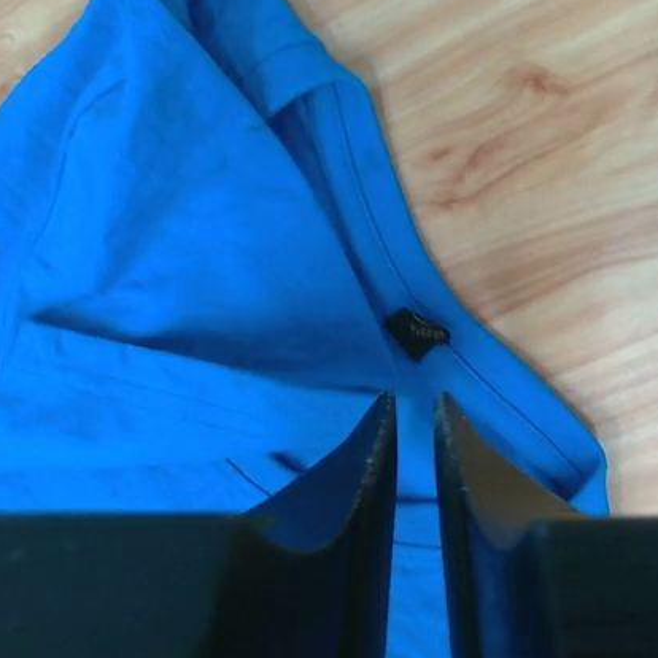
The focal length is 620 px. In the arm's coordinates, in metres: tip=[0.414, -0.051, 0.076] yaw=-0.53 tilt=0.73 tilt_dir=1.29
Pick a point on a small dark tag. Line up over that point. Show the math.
Small dark tag: pixel (415, 334)
Going straight down, the gripper lands at: (454, 364)
Offset right in the image ≈ -0.012 m
Offset up in the image ≈ 0.010 m
Image right, in the arm's axes = (cos(yaw), sin(yaw)) = (cos(-0.53), sin(-0.53)) = (0.863, -0.506)
Image up, in the arm's axes = (-sin(yaw), cos(yaw)) = (0.506, 0.863)
Move = offset right × image right + offset up × image up = -0.012 × (0.863, -0.506) + 0.010 × (0.506, 0.863) = (-0.005, 0.015) m
New position = tip + move = (0.414, -0.051) + (-0.005, 0.015) = (0.409, -0.036) m
Distance to move = √((-0.005)² + 0.015²) = 0.016 m
Lined up before the move (within 0.02 m)? 0.016 < 0.02, so yes
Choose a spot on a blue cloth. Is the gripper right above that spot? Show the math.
Blue cloth: pixel (170, 250)
Going straight down, the gripper lands at: (454, 364)
Offset right in the image ≈ -0.093 m
Offset up in the image ≈ 0.037 m
Image right, in the arm's axes = (cos(yaw), sin(yaw)) = (cos(-0.53), sin(-0.53)) = (0.863, -0.506)
Image up, in the arm's axes = (-sin(yaw), cos(yaw)) = (0.506, 0.863)
Move = offset right × image right + offset up × image up = -0.093 × (0.863, -0.506) + 0.037 × (0.506, 0.863) = (-0.062, 0.079) m
New position = tip + move = (0.414, -0.051) + (-0.062, 0.079) = (0.352, 0.028) m
Distance to move = √((-0.062)² + 0.079²) = 0.100 m
Lined up (within 0.02 m)? 0.100 ≥ 0.02, so no
